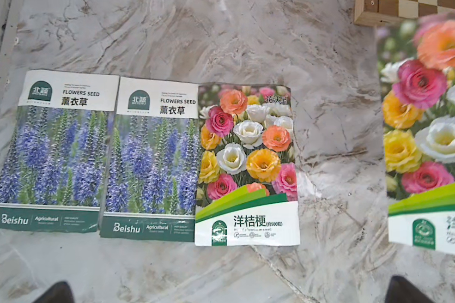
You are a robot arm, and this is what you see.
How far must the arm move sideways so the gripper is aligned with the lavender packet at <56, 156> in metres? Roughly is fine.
0.20 left
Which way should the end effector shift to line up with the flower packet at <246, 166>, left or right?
right
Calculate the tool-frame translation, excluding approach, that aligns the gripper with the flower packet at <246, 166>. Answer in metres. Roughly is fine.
0.02 right and 0.12 down
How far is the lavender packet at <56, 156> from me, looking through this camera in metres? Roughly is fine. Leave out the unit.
0.35
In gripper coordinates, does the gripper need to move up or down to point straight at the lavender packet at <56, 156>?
down
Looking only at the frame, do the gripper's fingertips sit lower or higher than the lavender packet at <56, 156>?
lower
